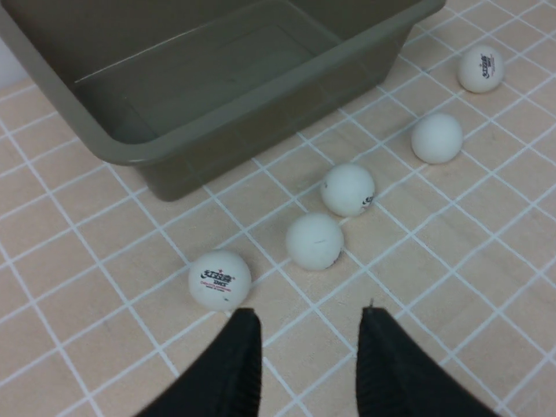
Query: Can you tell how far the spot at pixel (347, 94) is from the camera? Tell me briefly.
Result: 446mm.
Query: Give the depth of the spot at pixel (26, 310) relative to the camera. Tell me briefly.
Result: Looks like 339mm.
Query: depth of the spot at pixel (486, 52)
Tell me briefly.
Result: Depth: 467mm.
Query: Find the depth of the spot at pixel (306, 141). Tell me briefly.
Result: Estimated at 439mm.
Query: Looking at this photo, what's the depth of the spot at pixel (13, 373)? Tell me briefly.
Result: 314mm from the camera.
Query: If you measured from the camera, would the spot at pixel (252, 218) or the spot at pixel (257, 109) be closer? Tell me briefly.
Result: The spot at pixel (257, 109) is nearer.
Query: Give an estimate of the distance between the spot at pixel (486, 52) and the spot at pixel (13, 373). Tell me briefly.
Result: Best guess: 444mm.
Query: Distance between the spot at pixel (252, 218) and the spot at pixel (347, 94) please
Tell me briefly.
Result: About 143mm.
